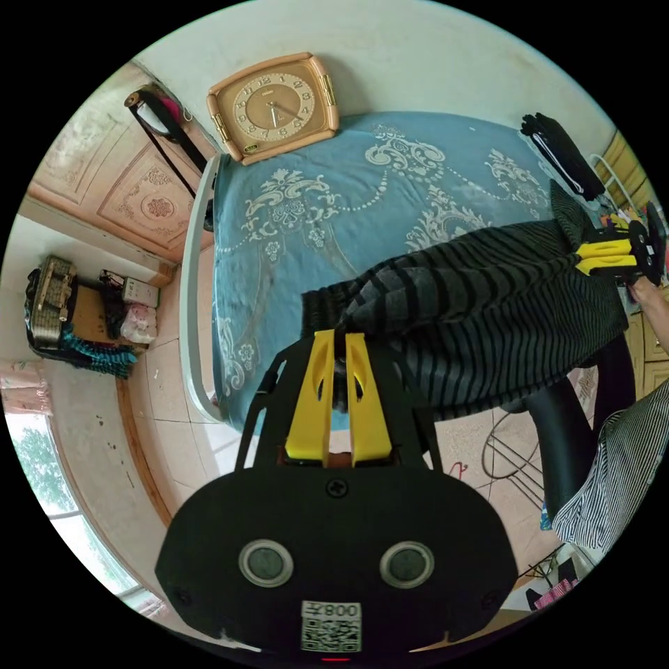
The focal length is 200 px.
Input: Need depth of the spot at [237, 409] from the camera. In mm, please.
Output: 410 millimetres
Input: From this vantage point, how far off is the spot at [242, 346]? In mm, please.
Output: 432 millimetres
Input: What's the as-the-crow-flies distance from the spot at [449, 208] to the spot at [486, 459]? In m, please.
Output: 1.215 metres
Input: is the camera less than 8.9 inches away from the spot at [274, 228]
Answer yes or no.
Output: no
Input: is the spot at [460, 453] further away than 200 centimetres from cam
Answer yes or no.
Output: no
